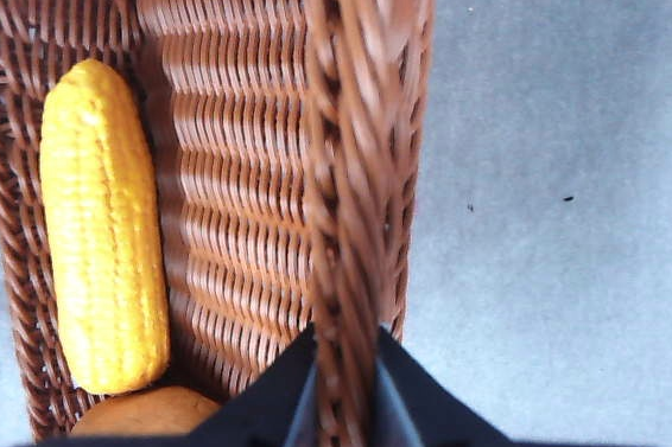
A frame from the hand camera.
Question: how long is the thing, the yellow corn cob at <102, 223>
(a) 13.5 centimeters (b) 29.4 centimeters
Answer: a

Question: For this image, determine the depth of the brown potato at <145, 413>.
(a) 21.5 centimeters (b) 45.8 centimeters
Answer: a

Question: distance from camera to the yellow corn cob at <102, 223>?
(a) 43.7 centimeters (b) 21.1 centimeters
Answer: b

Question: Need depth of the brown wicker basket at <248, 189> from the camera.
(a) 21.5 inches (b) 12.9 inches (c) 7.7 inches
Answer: c

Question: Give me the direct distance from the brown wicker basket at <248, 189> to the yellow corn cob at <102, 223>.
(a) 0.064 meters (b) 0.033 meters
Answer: a

